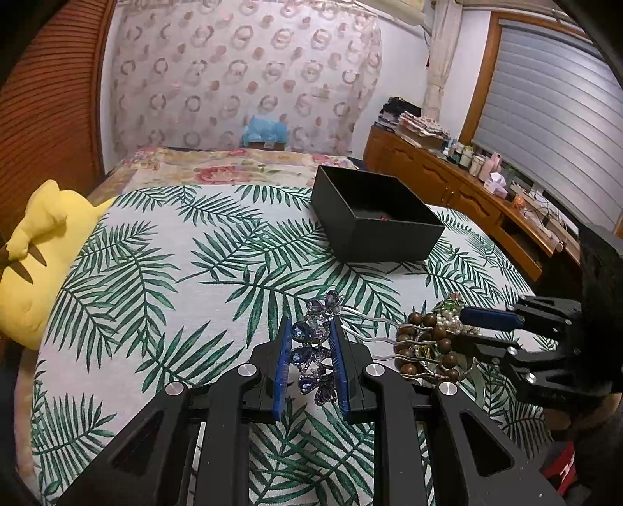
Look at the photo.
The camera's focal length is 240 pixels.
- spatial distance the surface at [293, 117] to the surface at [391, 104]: 0.9 m
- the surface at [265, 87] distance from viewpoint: 1.5 m
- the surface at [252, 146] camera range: 1.7 m
